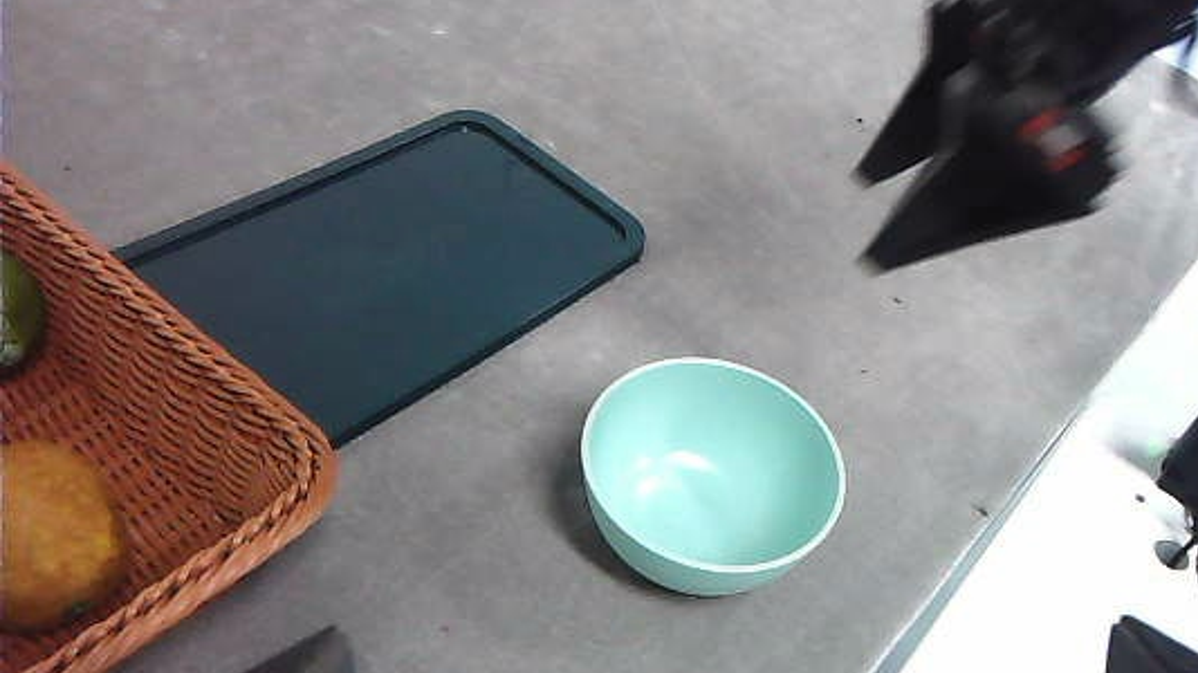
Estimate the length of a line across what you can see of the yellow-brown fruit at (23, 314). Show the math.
Actual size ≈ 4.3 cm
Edge pixels: (23, 263), (23, 364)
Apparent size = 364 - 263 = 101 px
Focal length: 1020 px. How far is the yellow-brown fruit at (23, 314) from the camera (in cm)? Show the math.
Depth = focal length · actual size / apparent size = 1020 · 4.3 / 101 = 43.4 cm
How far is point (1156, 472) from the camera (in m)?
0.588
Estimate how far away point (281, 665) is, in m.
0.109
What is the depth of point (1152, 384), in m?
0.641
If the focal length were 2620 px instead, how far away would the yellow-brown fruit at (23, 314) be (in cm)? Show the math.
Depth = focal length · actual size / apparent size = 2620 · 4.3 / 101 = 111.5 cm
